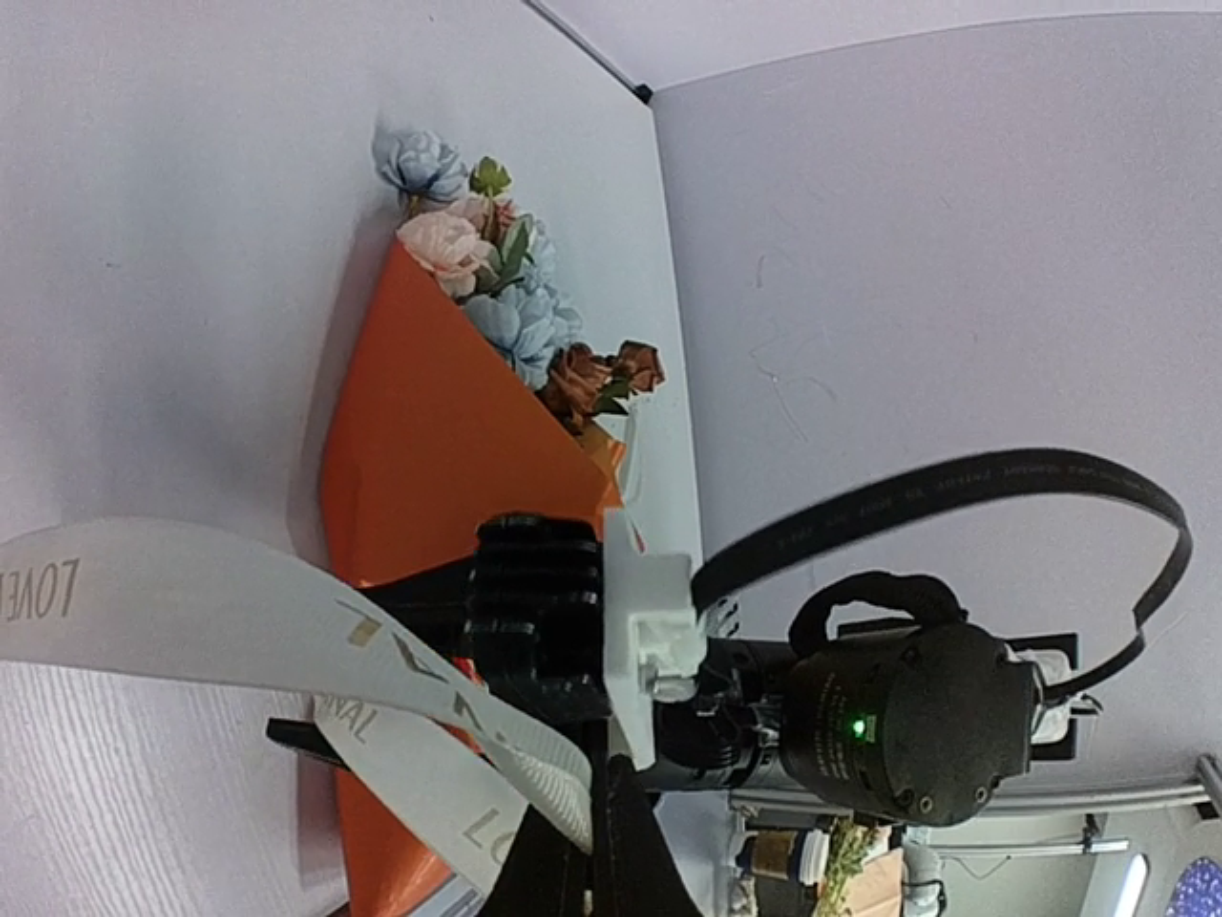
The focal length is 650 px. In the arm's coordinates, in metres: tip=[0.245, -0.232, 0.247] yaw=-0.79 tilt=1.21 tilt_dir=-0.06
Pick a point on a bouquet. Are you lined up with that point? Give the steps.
Bouquet: pixel (489, 253)
Spot straight below the gripper: (362, 731)
Gap right in the picture ~ 0.188 m
Gap up in the picture ~ 0.232 m
Picture right, in the arm's axes = (cos(yaw), sin(yaw)) = (cos(-0.79), sin(-0.79)) = (0.704, -0.710)
Picture up, in the arm's axes = (-sin(yaw), cos(yaw)) = (0.710, 0.704)
Move = gap right * picture right + gap up * picture up = 0.188 * (0.704, -0.710) + 0.232 * (0.710, 0.704) = (0.297, 0.030) m
Goal = tip + move = (0.245, -0.232) + (0.297, 0.030) = (0.542, -0.202) m
Distance to move = sqrt(0.297**2 + 0.030**2) = 0.299 m
Lined up (within 0.02 m)? 0.299 >= 0.02, so no
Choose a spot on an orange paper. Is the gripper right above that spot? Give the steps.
Orange paper: pixel (443, 444)
Spot straight below the gripper: (362, 731)
Gap right in the picture ~ 0.143 m
Gap up in the picture ~ 0.102 m
Picture right, in the arm's axes = (cos(yaw), sin(yaw)) = (cos(-0.79), sin(-0.79)) = (0.704, -0.710)
Picture up, in the arm's axes = (-sin(yaw), cos(yaw)) = (0.710, 0.704)
Move = gap right * picture right + gap up * picture up = 0.143 * (0.704, -0.710) + 0.102 * (0.710, 0.704) = (0.173, -0.030) m
Goal = tip + move = (0.245, -0.232) + (0.173, -0.030) = (0.418, -0.262) m
Distance to move = sqrt(0.173**2 + (-0.030)**2) = 0.176 m
Lined up (within 0.02 m)? 0.176 >= 0.02, so no
